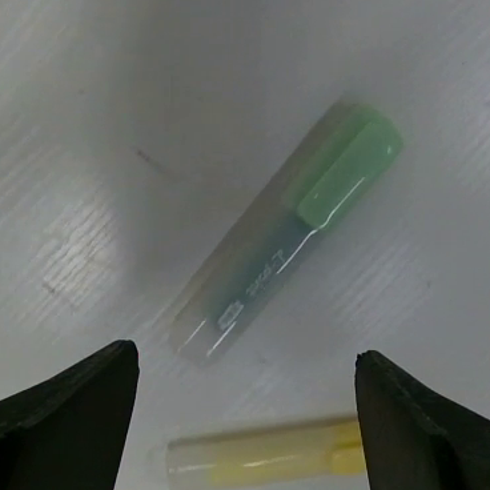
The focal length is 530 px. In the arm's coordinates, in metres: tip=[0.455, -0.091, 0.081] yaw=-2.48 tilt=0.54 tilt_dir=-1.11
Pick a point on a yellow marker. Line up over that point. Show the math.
Yellow marker: at (286, 453)
Where the gripper would land: (232, 283)
Gap right in the picture ≈ 0.024 m
Gap up in the picture ≈ -0.080 m
Picture right, in the arm's axes = (cos(yaw), sin(yaw)) = (cos(-2.48), sin(-2.48)) = (-0.789, -0.614)
Picture up, in the arm's axes = (-sin(yaw), cos(yaw)) = (0.614, -0.789)
Move = gap right × picture right + gap up × picture up = 0.024 × (-0.789, -0.614) + (-0.080) × (0.614, -0.789) = (-0.068, 0.048) m
Target = tip + move = (0.455, -0.091) + (-0.068, 0.048) = (0.387, -0.043) m
Distance to move = √((-0.068)² + 0.048²) = 0.083 m
Lined up to begin with (within 0.02 m)? 0.083 ≥ 0.02, so no
